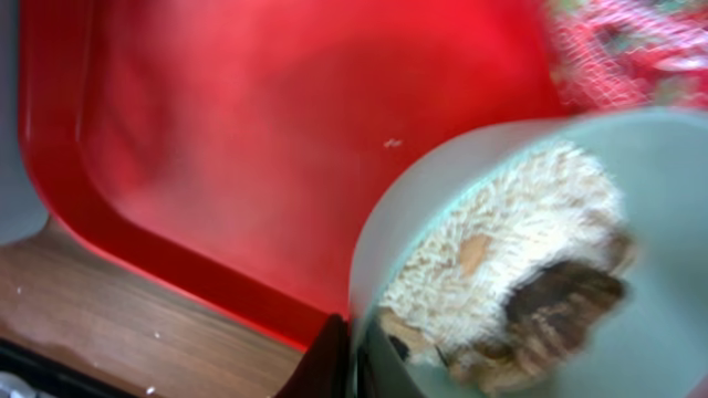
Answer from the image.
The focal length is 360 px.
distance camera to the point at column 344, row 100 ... 14.4 centimeters
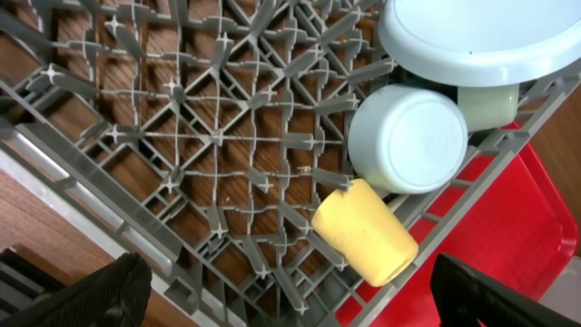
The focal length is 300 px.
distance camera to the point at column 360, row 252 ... 26.7 centimeters
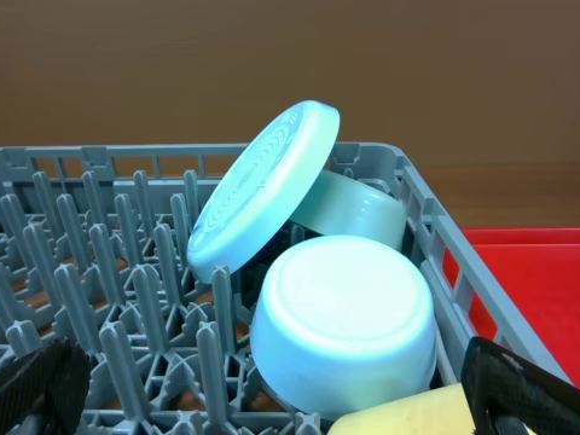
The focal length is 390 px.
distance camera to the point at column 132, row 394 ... 23.0 centimeters
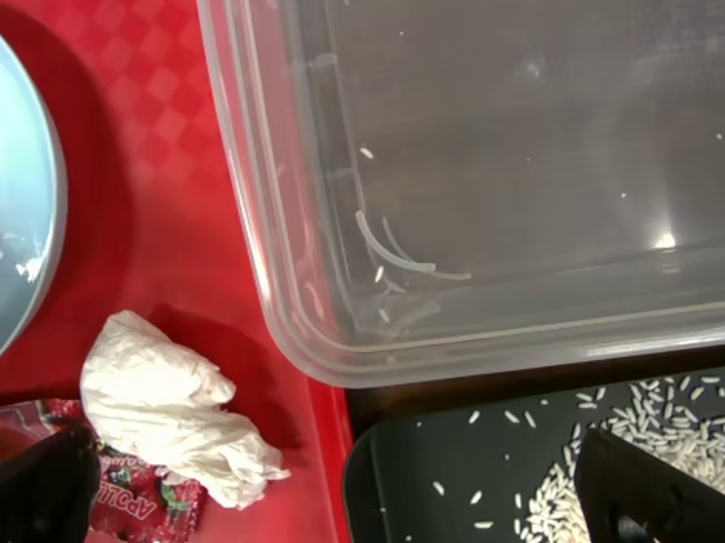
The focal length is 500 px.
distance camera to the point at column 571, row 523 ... 20.7 centimeters
